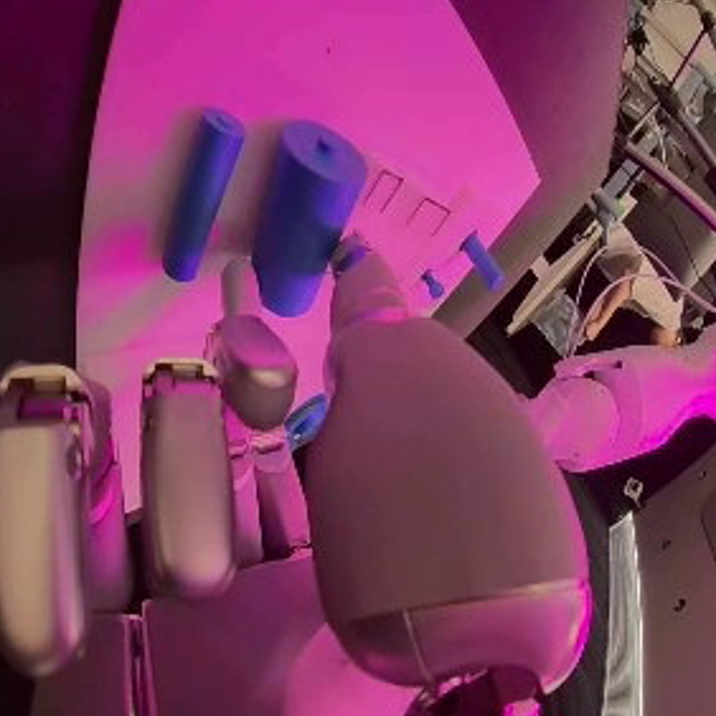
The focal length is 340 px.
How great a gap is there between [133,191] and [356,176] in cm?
7.5

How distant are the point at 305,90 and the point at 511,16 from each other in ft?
0.410

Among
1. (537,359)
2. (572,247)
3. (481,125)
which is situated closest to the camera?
(481,125)

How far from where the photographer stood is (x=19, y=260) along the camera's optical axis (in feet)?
0.244

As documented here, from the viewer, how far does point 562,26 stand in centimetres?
16.5

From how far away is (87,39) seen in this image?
53 millimetres

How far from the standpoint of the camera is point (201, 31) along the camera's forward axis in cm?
7.0

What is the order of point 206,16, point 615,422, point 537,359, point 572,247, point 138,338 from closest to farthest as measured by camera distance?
point 206,16 → point 138,338 → point 615,422 → point 572,247 → point 537,359

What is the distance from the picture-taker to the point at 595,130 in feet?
1.122

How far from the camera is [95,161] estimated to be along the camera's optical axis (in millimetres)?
74

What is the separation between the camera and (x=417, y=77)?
0.132 m

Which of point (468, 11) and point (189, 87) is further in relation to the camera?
point (468, 11)

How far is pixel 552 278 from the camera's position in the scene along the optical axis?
1.539m

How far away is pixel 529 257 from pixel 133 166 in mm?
633

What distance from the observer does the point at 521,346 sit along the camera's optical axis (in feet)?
8.304

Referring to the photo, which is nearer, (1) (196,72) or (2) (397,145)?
(1) (196,72)

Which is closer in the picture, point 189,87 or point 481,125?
point 189,87

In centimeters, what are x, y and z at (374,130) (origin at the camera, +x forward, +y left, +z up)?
(14.1, -0.9, 8.1)

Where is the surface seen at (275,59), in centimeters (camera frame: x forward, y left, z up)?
(9.1, 2.4, 7.6)

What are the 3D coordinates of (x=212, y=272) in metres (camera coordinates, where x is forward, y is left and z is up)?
(0.140, 0.064, 0.030)

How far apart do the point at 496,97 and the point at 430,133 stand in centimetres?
5.8

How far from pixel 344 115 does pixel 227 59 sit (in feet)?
0.180

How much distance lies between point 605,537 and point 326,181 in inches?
127.23
